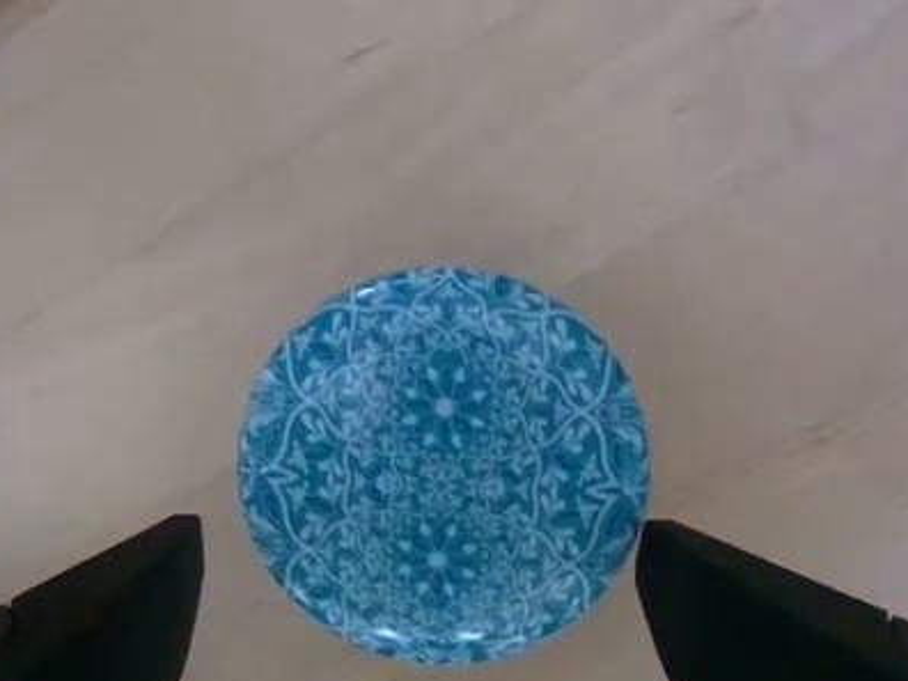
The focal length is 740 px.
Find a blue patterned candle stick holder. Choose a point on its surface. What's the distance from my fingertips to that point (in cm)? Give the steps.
Where the fingertips would meet: pixel (417, 550), depth ≈ 11.0 cm
Blue patterned candle stick holder: pixel (445, 462), depth ≈ 11.1 cm
Forward = object depth − fingertip depth = 11.1 − 11.0 = 0.1 cm
Right of the fingertips ≈ 0.4 cm
Down from the fingertips ≈ -1.3 cm
Straight-line distance = √(forward² + right² + down²) = √(0.1² + 0.4² + (-1.3)²) = 1.4 cm
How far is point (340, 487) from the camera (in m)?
0.115
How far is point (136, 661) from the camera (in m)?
0.083
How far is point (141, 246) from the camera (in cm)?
14.8
